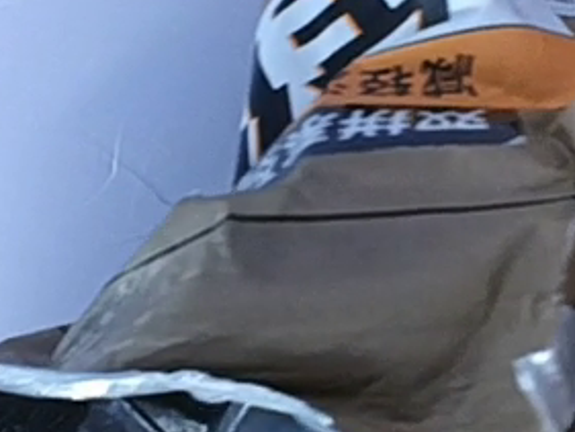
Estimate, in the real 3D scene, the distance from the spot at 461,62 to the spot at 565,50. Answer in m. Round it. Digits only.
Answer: 0.02
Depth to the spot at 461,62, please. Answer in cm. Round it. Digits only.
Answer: 13
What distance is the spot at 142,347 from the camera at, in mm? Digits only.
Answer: 97
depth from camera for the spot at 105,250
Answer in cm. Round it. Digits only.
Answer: 58
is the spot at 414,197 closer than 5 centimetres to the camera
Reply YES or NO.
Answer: NO
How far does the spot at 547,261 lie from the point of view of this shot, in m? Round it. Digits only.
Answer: 0.08
